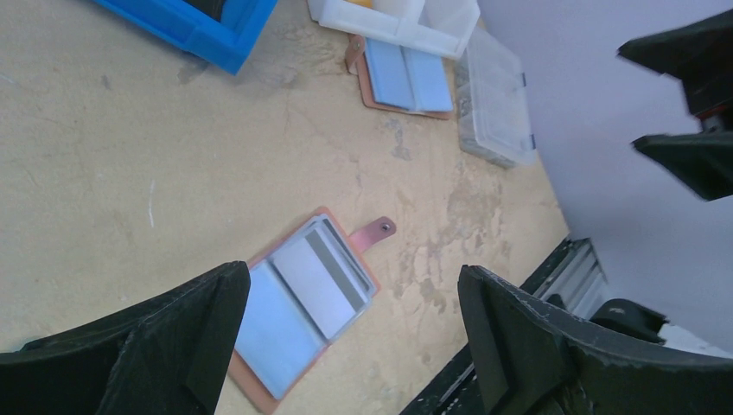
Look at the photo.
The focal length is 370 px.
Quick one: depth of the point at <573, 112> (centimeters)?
67.3
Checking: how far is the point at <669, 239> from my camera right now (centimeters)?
63.0
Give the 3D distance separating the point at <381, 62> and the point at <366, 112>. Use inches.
2.8
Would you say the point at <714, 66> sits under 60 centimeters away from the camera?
Yes
